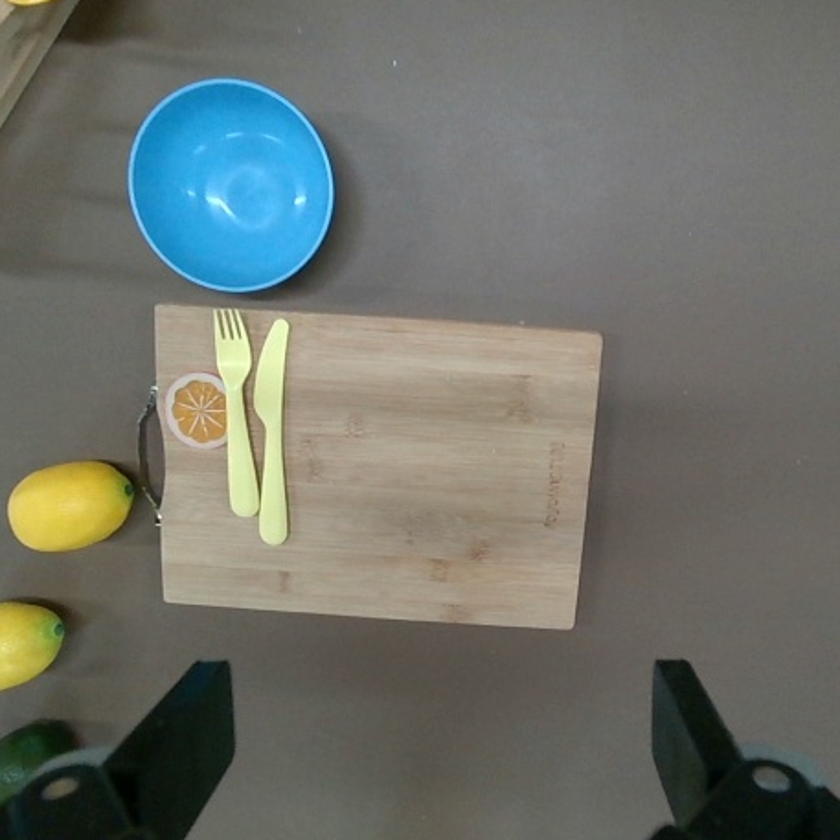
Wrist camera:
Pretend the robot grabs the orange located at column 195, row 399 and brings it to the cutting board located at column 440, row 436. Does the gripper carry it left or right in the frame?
Right.
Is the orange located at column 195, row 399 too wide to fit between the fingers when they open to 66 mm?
No.
